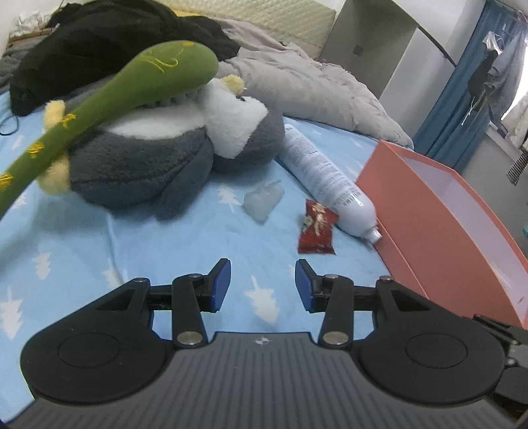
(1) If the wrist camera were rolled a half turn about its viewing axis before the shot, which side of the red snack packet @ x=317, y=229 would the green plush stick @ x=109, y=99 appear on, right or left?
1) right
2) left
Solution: 1
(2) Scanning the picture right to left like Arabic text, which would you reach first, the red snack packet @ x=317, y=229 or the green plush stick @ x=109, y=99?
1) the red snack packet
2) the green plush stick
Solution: 1
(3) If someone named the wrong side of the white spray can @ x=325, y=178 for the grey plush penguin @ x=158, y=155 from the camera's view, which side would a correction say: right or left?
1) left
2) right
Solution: 1
